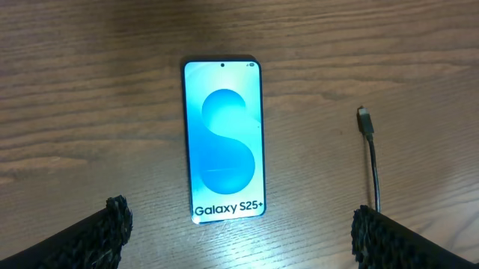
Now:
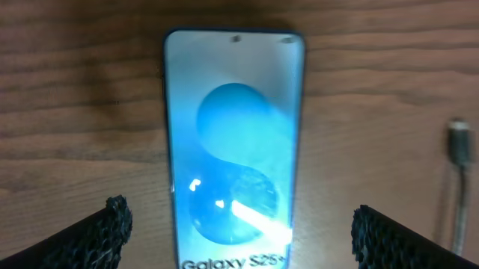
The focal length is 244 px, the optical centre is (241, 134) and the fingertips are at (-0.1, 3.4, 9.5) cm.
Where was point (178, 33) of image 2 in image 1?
[191, 63]
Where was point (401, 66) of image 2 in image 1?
[320, 77]
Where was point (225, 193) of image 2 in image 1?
[222, 158]
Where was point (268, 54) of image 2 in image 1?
[241, 72]
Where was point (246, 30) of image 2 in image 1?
[228, 60]
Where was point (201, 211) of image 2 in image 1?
[208, 172]
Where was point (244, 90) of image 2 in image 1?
[230, 93]
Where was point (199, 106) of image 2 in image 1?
[204, 103]
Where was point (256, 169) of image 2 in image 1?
[240, 141]
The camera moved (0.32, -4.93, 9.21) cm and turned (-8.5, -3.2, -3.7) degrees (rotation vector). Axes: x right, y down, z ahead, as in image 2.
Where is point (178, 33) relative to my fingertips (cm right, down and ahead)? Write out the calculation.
Match in image 1: (191, 63)
Lens distortion: small
With the camera's turn undone = (191, 63) rotated by (8.5, 3.2, 3.7) degrees = (209, 20)
Parallax in x = 209 - 178 = 31 px
Pixels from centre = 209 - 241 = -32 px
Depth = (focal length × move right - pixels from centre × move ahead) / parallax = (244 × 0.32 - (-32) × 9.21) / 31 = (78.08 - (-294.72)) / 31 = 372.8 / 31 = 12.0 cm
Right of the camera = (x - centre x) × depth / focal length = (178 - 241) × 12.0 / 244 = -3.1 cm
Down from the camera = (y - centre y) × depth / focal length = (33 - 134) × 12.0 / 244 = -5.0 cm
Offset = (right, down, depth) - fingertips = (-3.1, -5.0, 12.0) - (-0.1, 3.4, 9.5) = (-3.0, -8.4, 2.5) cm
Between the fingers? no
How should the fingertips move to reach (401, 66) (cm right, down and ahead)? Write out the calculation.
Match in image 1: (320, 77)
Lens distortion: small
With the camera's turn undone = (320, 77) rotated by (8.5, 3.2, 3.7) degrees = (344, 42)
Parallax in x = 344 - 401 = -57 px
Pixels from centre = 344 - 241 = 103 px
Depth = (focal length × move right - pixels from centre × move ahead) / parallax = (244 × 0.32 - 103 × 9.21) / (-57) = (78.08 - 948.63) / (-57) = -870.55 / (-57) = 15.3 cm
Right of the camera ≈ 10.2 cm
Down from the camera ≈ -4.3 cm
Offset = (right, down, depth) - fingertips = (10.2, -4.3, 15.3) - (-0.1, 3.4, 9.5) = (10.3, -7.7, 5.8) cm
Between the fingers? no
